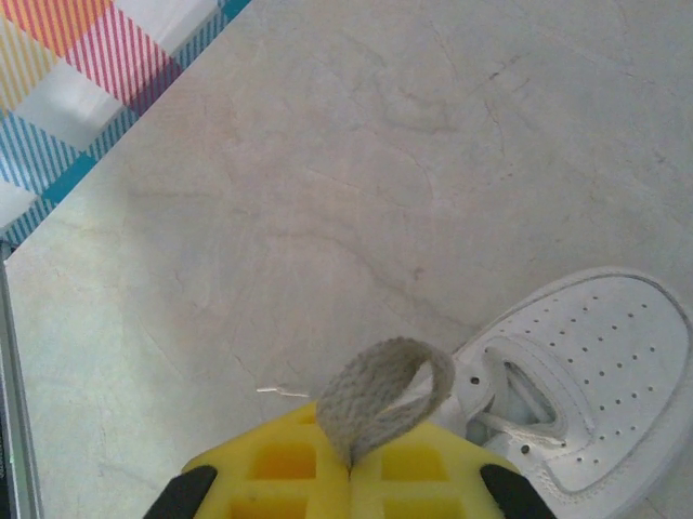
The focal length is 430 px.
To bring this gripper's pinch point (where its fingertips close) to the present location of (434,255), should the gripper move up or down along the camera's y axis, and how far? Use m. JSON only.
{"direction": "up", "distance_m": 0.039}

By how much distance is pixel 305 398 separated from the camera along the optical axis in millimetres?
291

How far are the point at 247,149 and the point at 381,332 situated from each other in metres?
0.225

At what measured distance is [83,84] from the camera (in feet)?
1.674

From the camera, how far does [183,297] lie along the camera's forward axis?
14.70 inches

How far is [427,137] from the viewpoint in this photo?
31.8 centimetres

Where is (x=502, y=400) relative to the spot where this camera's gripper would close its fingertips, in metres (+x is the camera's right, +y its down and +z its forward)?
(0.064, 0.022, 0.079)

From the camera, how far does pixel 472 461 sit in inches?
2.55

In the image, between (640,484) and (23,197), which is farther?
(23,197)

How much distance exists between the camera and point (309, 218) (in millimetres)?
342

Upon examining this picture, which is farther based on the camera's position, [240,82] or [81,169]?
[81,169]

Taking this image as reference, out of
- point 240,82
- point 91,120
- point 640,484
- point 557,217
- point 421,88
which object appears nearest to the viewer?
point 640,484

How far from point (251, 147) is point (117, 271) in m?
0.186

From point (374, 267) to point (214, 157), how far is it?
217 mm

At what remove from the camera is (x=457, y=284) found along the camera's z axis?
271 millimetres

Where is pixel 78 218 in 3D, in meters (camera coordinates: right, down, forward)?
(-0.305, -0.049, 0.490)

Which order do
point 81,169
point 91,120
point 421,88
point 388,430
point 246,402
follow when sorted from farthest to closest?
1. point 81,169
2. point 91,120
3. point 421,88
4. point 246,402
5. point 388,430

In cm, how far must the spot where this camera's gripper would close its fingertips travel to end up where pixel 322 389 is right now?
20.3

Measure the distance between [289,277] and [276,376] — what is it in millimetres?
75

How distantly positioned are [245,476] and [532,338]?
0.155 m

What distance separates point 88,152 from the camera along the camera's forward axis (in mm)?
568

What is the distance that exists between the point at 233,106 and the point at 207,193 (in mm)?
98

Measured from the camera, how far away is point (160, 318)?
0.378 metres

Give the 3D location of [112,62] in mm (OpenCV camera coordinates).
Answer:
(-277, -241, 510)

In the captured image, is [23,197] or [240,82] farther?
[23,197]

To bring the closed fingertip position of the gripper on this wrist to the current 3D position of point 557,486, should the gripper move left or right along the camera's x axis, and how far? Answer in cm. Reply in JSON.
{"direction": "right", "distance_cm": 8.6}

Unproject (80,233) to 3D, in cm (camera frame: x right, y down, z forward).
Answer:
(-29.6, -3.2, 47.8)
